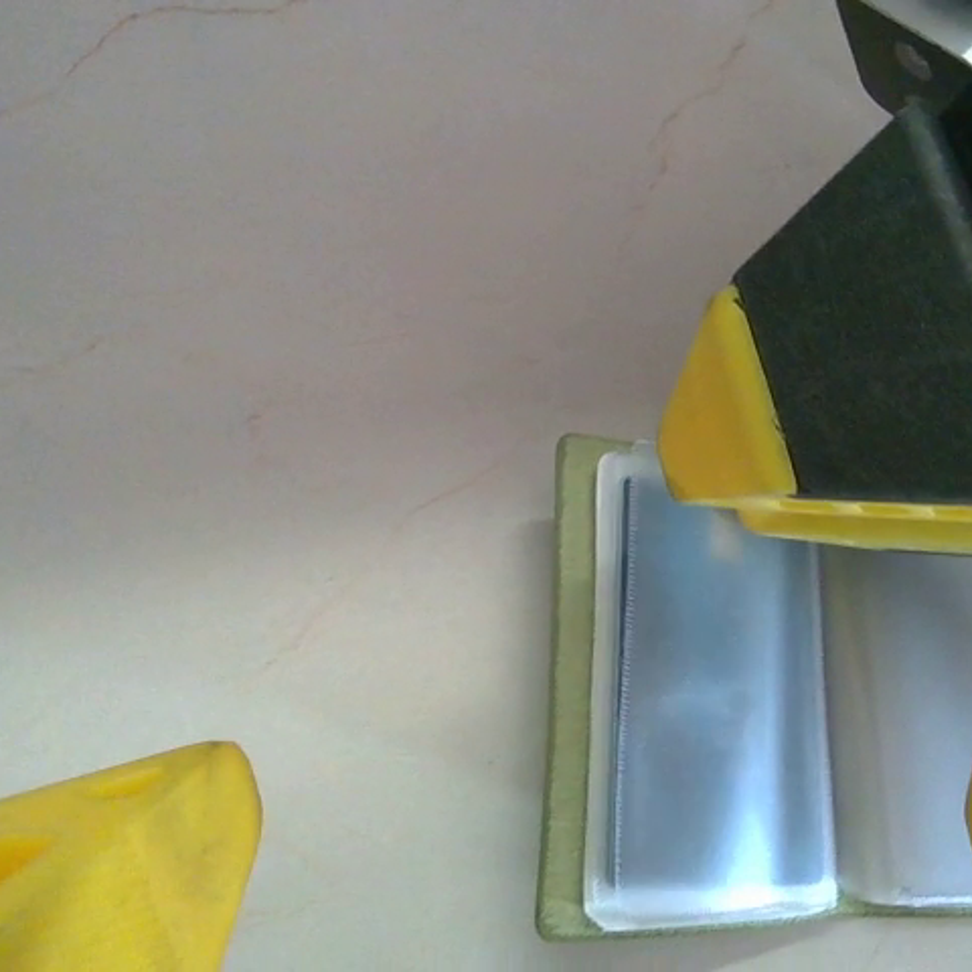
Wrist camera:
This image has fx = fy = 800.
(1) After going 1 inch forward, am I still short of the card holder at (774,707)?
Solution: Yes
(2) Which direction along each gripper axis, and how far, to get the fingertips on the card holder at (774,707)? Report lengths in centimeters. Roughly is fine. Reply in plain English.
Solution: The fingertips will meet the card holder at (774,707) after a gripper-frame move of 4 centimeters right, 5 centimeters down and 7 centimeters forward.
